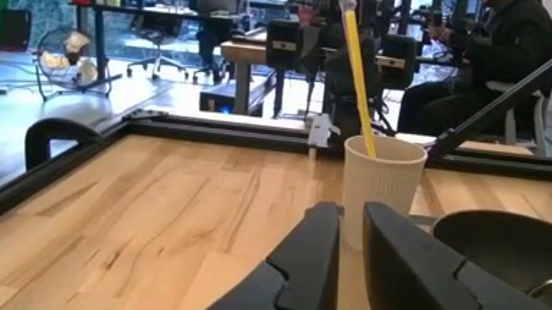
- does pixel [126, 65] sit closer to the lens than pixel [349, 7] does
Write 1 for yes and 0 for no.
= 0
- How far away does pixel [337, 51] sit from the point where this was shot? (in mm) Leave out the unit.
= 545
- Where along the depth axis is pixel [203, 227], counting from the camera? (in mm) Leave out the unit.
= 517
